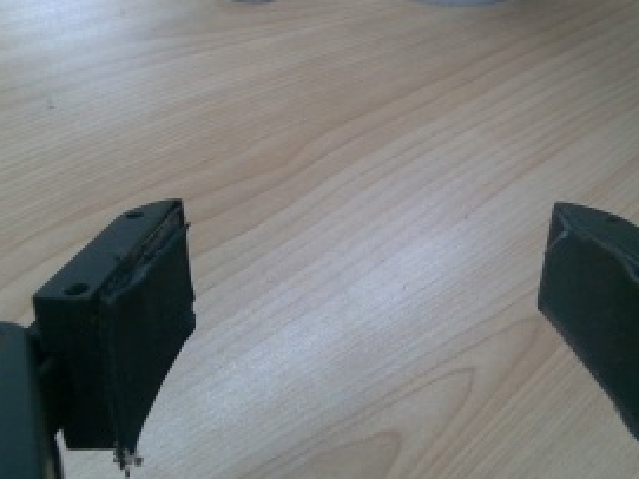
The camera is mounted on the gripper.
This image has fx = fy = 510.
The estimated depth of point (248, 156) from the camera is 239 mm.
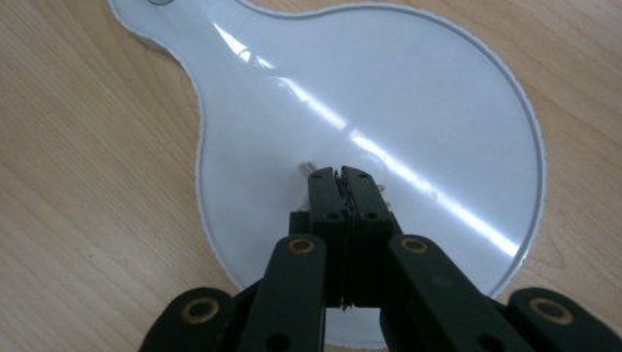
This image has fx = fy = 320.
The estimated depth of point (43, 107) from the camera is 183 mm.
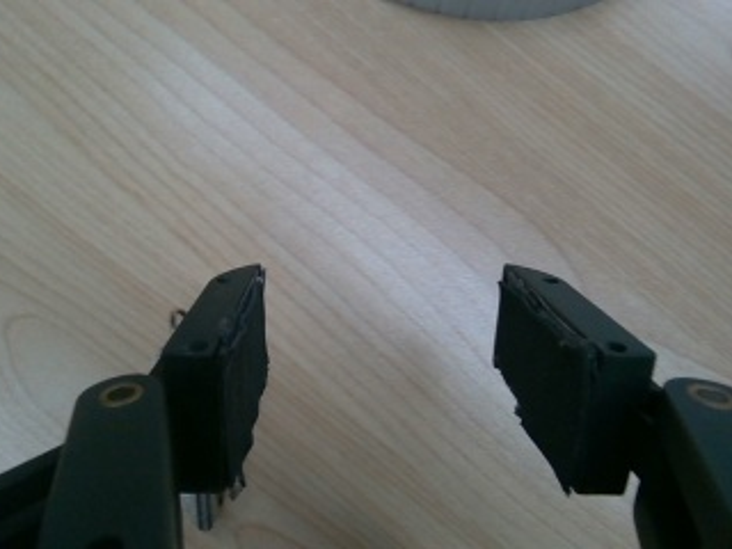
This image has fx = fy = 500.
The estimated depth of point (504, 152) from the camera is 170 mm.
